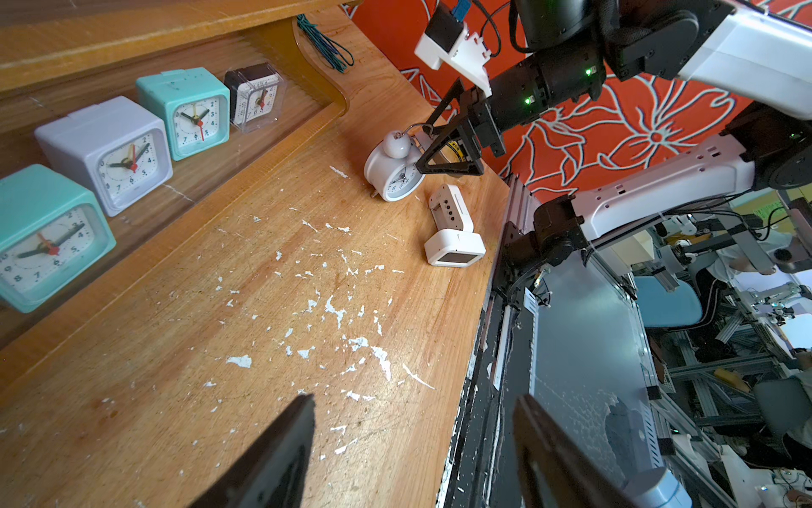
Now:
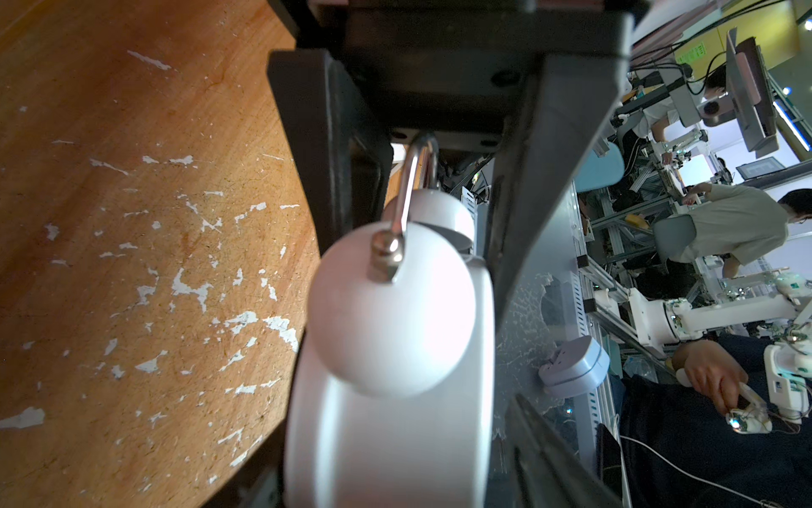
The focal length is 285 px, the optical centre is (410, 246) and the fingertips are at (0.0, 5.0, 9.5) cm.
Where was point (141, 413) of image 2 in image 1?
[294, 384]
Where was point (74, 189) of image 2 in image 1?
[292, 235]
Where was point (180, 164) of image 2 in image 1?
[342, 231]
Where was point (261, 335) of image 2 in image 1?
[368, 357]
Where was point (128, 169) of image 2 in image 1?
[318, 228]
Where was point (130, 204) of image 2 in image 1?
[315, 249]
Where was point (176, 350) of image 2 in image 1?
[319, 349]
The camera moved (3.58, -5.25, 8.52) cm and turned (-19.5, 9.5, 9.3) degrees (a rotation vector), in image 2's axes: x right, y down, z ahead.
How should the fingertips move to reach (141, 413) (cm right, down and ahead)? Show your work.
Match in image 1: (294, 384)
Lens distortion: small
Corrected for the turn = (294, 384) rotated by (19.5, -9.5, -9.3) degrees = (267, 303)
Parallax in x = 267 − 141 = 126 px
Pixels from centre = 267 − 410 = -143 px
Depth = (focal length × move right − pixels from centre × move ahead) / parallax = (285 × 3.58 − (-143) × 8.52) / 126 = (1020.3 − (-1218.36)) / 126 = 2238.66 / 126 = 17.8 cm
Right of the camera ≈ -16.9 cm
Down from the camera ≈ 9.8 cm
From the fingertips = (right, down, depth) − fingertips = (-16.9, 9.8, 17.8) − (0.0, 5.0, 9.5) = (-16.9, 4.8, 8.3) cm
Is that point where the fingertips would close? no
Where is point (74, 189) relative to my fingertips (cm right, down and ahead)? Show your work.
Match in image 1: (292, 235)
Lens distortion: small
Corrected for the turn = (292, 235) rotated by (19.5, -9.5, -9.3) degrees = (212, 154)
Parallax in x = 212 − 74 = 138 px
Pixels from centre = 212 − 410 = -198 px
Depth = (focal length × move right − pixels from centre × move ahead) / parallax = (285 × 3.58 − (-198) × 8.52) / 138 = (1020.3 − (-1686.96)) / 138 = 2707.26 / 138 = 19.6 cm
Right of the camera ≈ -23.2 cm
Down from the camera ≈ -3.6 cm
From the fingertips = (right, down, depth) − fingertips = (-23.2, -3.6, 19.6) − (0.0, 5.0, 9.5) = (-23.2, -8.6, 10.1) cm
Is that point where the fingertips would close? no
